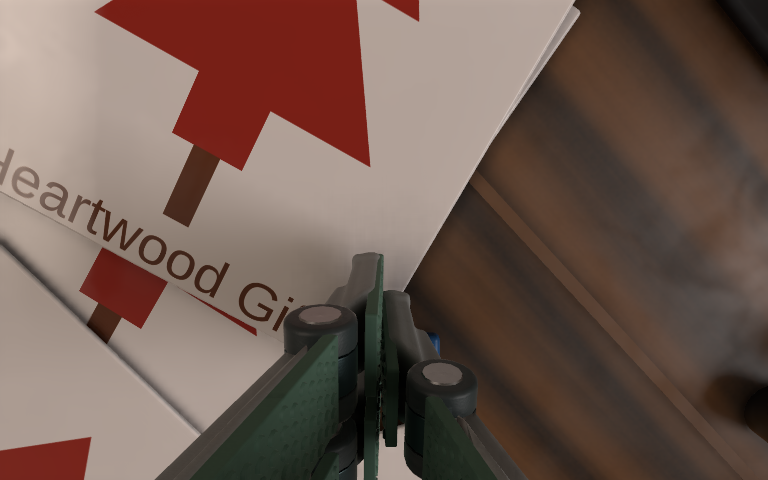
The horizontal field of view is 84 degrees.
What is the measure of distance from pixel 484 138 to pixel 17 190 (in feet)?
0.715

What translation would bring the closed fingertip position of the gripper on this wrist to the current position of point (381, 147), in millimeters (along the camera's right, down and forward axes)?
(0, -81, 18)

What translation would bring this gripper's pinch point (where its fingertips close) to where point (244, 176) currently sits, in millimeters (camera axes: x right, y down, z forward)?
(-62, -69, 23)

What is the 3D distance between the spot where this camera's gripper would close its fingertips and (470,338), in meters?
0.059

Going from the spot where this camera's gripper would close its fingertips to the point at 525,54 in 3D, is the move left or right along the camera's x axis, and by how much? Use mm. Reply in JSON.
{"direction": "right", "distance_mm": 61}

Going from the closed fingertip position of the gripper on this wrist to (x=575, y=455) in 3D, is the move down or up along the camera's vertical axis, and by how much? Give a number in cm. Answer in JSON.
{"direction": "down", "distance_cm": 7.1}

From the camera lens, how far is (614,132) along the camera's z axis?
18.9cm

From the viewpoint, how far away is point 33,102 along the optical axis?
0.630 feet

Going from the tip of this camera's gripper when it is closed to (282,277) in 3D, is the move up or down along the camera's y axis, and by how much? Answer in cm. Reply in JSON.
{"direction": "up", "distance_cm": 2.2}

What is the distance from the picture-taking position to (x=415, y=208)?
0.635ft

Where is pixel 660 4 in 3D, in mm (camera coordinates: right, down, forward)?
(117, -99, 179)

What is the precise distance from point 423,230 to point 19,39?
198 millimetres

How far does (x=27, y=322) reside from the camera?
8.31 inches

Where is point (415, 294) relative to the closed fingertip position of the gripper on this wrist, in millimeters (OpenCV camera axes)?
(17, -13, 36)

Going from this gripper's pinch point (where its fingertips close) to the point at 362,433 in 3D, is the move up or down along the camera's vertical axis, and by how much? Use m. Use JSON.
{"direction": "down", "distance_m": 0.026}

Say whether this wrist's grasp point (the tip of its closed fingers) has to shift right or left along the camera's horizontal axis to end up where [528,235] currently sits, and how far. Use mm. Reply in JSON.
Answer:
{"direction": "right", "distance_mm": 69}

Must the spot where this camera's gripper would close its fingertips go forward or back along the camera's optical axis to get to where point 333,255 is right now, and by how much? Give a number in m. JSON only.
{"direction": "forward", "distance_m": 0.028}

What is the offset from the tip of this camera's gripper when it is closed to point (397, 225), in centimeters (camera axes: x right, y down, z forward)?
(0.8, -4.6, 2.4)

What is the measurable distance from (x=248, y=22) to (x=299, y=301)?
0.413ft

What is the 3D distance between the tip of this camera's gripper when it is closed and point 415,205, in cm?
6.1
